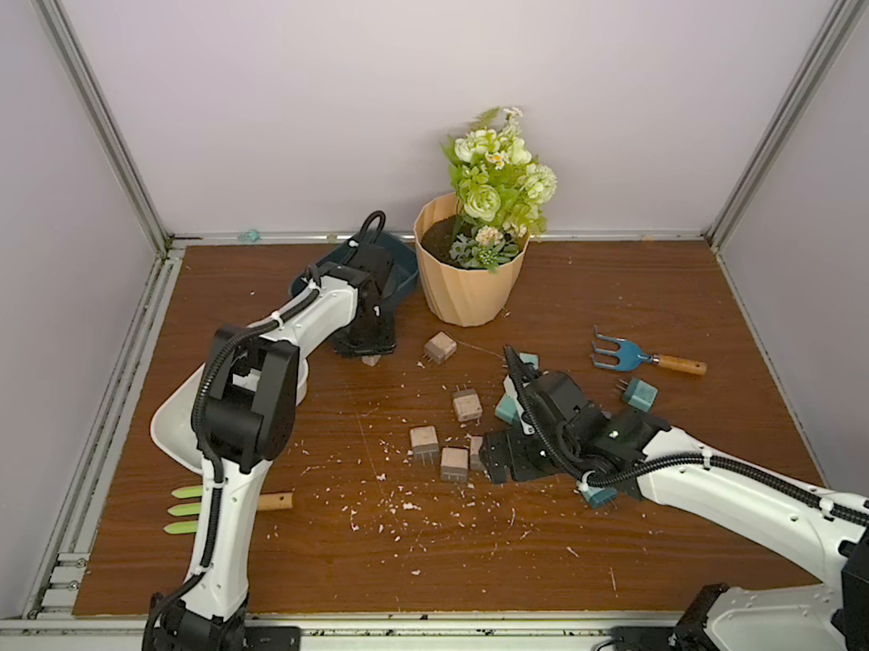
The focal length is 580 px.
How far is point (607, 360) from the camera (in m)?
1.04
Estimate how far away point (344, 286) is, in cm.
75.9
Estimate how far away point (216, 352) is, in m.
0.61
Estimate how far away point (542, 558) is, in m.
0.83
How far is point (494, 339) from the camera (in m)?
1.07
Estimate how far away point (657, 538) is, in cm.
84.6
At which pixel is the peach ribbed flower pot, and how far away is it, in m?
(462, 295), 0.991 m
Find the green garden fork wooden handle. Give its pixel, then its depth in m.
(267, 502), 0.865 m
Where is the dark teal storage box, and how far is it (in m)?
(403, 257), 1.127 m
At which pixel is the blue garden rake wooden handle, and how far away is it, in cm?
(631, 356), 104.7 cm
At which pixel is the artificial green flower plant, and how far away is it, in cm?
(503, 191), 92.1 cm
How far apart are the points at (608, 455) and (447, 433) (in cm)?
40.1
